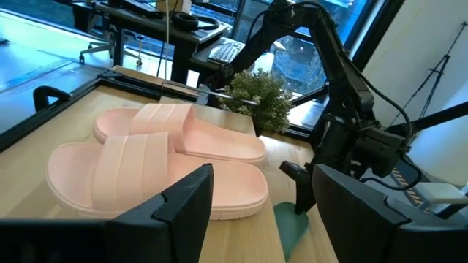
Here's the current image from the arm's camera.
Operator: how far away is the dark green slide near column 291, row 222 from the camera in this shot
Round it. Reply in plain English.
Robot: It's roughly 19 in from the lens.
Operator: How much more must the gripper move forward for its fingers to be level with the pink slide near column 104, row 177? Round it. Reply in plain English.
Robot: Still 4 in.
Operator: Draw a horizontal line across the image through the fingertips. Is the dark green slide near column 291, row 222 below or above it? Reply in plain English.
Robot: In the image, the dark green slide near column 291, row 222 is below the fingertips.
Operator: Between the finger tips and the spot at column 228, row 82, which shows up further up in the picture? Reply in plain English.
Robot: The spot at column 228, row 82 is further up in the picture.
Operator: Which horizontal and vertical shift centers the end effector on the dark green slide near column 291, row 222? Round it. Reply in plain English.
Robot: You'd go 4 in right and 11 in down.
